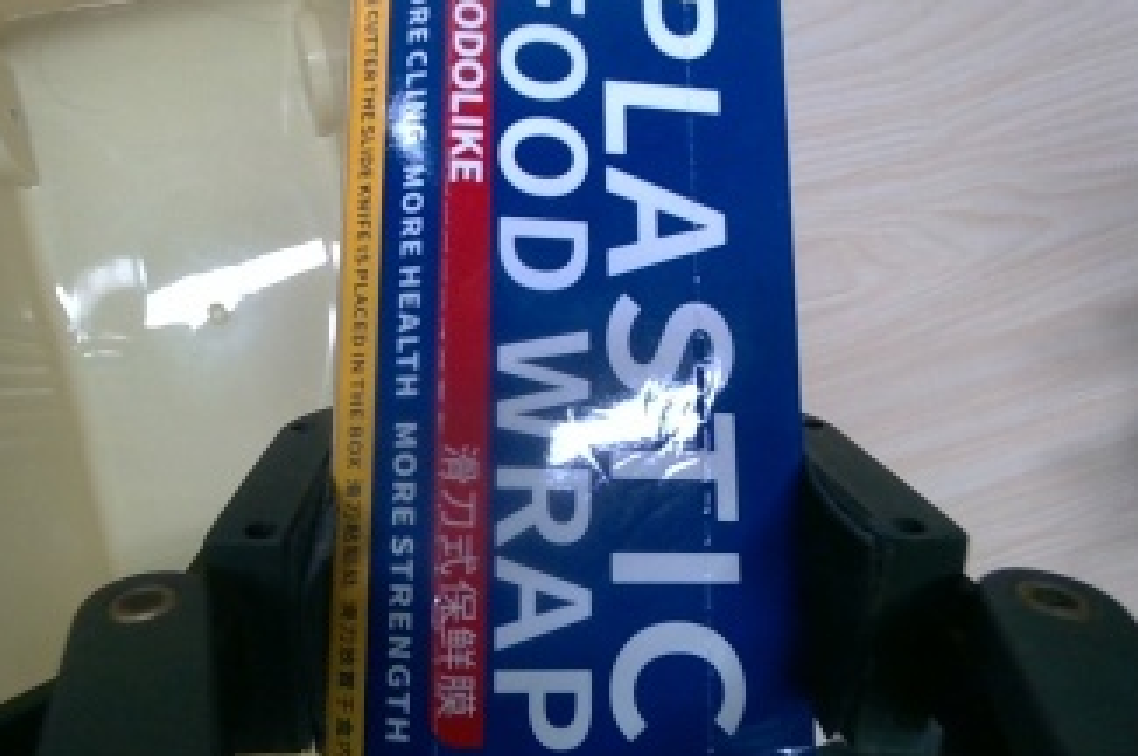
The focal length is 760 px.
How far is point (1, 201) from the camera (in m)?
0.314
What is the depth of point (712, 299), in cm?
9.0
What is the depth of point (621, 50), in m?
0.094
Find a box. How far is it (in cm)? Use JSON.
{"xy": [565, 698], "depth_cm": 8.0}
